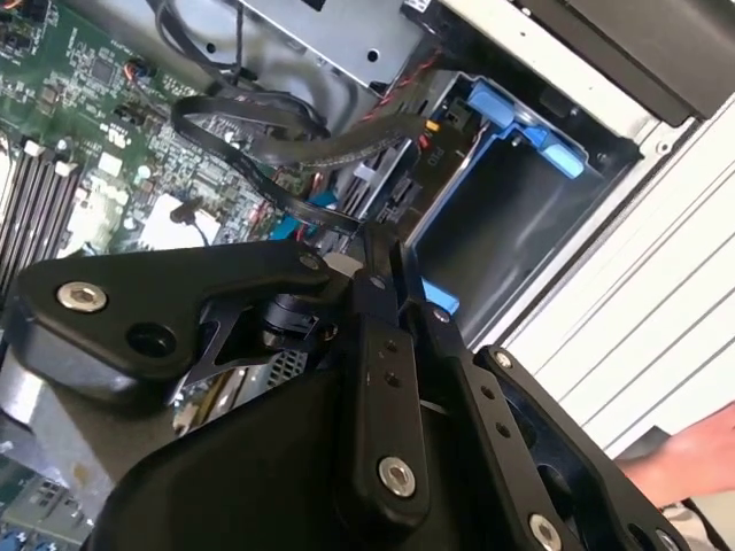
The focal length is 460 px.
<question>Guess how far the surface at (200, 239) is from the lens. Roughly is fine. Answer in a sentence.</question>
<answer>In camera coordinates, the surface at (200, 239) has a depth of 32 centimeters.</answer>
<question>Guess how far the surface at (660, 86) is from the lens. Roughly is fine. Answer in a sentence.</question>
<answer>Along the camera's viewing axis, the surface at (660, 86) is 14 centimeters out.</answer>
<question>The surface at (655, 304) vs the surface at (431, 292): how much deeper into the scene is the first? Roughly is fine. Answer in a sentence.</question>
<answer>Along the optical axis, the surface at (655, 304) is offset behind the surface at (431, 292) by 17 centimeters.</answer>
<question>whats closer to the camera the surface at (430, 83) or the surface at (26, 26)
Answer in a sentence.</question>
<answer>From the camera's viewpoint, the closer of the surface at (430, 83) and the surface at (26, 26) is the surface at (430, 83).</answer>
